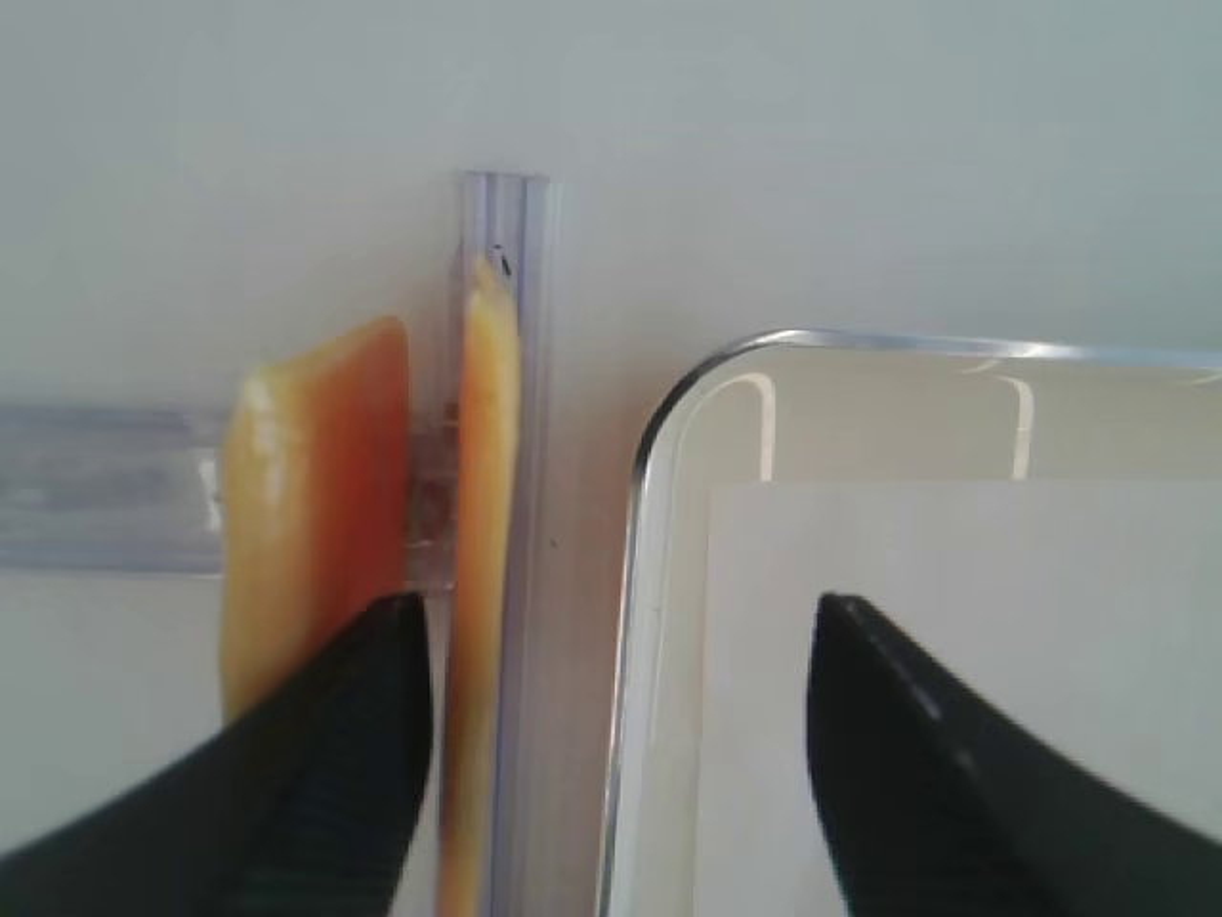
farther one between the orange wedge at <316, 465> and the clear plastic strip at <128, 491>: clear plastic strip
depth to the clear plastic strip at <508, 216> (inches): 7.2
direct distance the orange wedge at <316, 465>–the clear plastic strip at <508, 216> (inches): 3.7
